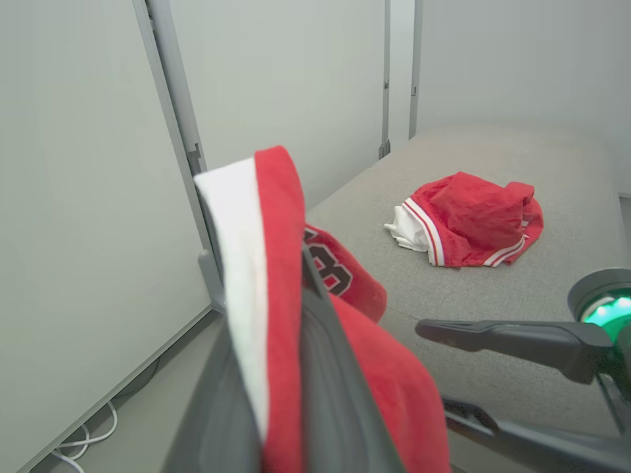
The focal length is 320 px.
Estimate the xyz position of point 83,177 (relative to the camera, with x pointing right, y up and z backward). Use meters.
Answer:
(-0.414, 0.106, -0.532)

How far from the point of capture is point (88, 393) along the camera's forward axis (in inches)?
24.42

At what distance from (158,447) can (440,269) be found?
65.3 cm

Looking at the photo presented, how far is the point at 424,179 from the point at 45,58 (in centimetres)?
75.1

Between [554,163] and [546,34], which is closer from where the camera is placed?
[554,163]

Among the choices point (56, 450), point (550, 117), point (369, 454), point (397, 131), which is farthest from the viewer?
point (397, 131)

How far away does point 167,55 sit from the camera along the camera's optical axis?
618mm

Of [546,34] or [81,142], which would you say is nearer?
[81,142]

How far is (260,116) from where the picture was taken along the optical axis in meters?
0.875

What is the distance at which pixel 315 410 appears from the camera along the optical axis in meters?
0.058

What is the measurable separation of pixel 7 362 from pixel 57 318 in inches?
3.83

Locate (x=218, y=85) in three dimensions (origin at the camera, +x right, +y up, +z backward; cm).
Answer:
(-22.9, 36.1, -73.3)

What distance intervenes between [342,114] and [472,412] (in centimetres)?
123.1

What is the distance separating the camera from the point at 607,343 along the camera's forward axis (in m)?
0.155

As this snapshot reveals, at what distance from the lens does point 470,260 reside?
1.569ft

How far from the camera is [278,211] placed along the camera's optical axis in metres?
0.082

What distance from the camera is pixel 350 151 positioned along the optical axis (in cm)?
136.7

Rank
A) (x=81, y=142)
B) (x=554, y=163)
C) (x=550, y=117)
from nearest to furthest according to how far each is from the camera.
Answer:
(x=81, y=142) → (x=554, y=163) → (x=550, y=117)

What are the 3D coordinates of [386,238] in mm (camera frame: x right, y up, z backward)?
(122, -3, -562)

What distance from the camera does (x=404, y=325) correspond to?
1.469 ft

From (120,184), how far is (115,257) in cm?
14.9

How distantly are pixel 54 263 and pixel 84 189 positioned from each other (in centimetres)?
14.0

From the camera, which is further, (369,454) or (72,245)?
(72,245)
